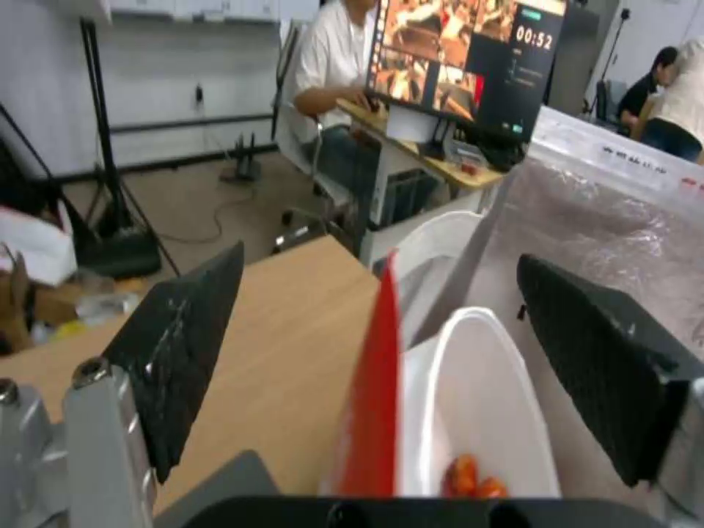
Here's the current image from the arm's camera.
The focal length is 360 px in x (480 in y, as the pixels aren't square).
**Question:** Please tell me the depth of the surface at (147, 43) as seen from the camera. (Unit: metres) Just the number.
**Answer:** 2.41

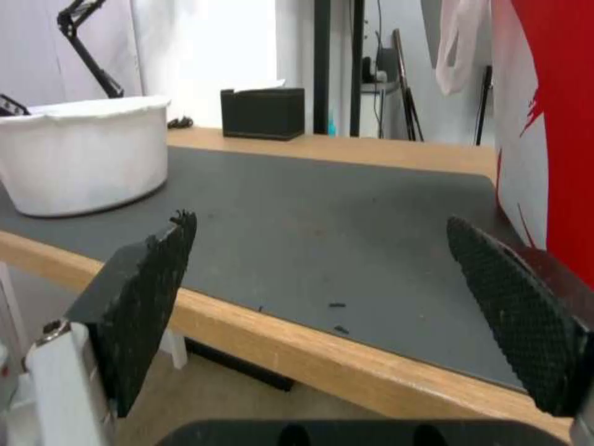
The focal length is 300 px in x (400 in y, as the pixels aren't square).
**Question:** Please tell me the depth of the surface at (146, 199) as seen from the camera. (Unit: metres) Just the number.
**Answer:** 0.46

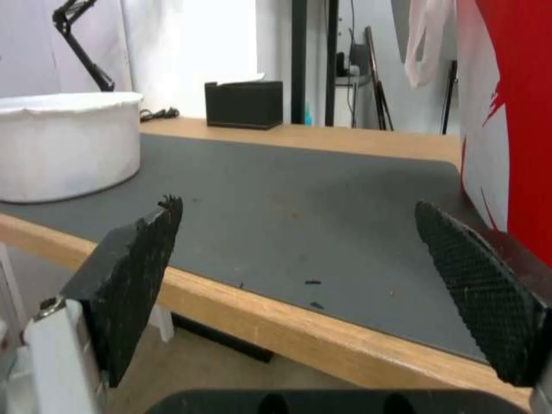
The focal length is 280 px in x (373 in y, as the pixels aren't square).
**Question:** Please tell me the depth of the surface at (255, 121) as seen from the camera. (Unit: metres) Just the number.
**Answer:** 0.78

